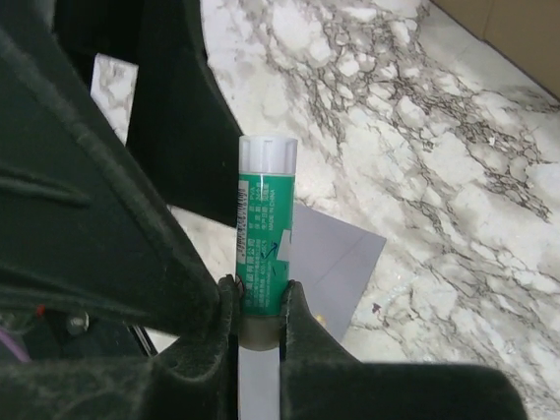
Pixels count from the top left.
> the glue stick near (267, 156), width
18 mm
> Depth of the glue stick near (267, 156) from the viewer?
123 mm
> What's the end-to-end length of the glue stick near (267, 156)?
70 mm
